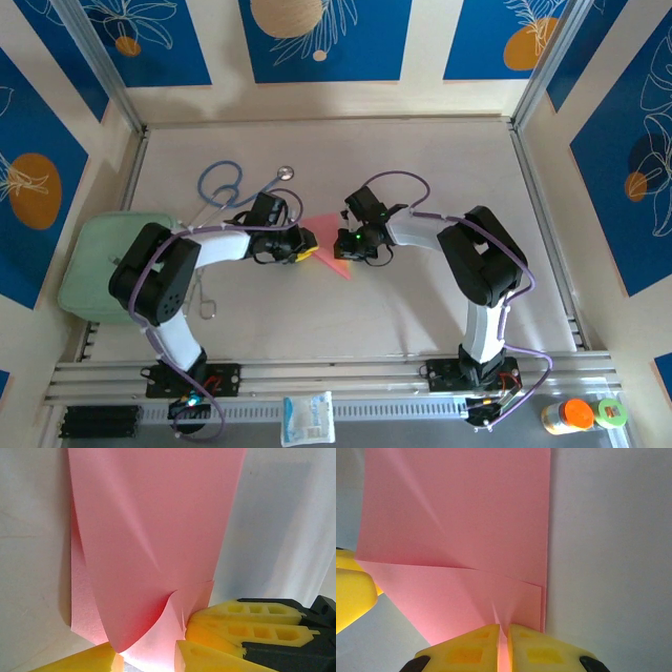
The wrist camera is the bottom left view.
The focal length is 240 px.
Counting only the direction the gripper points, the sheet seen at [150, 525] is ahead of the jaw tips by 29 millimeters.
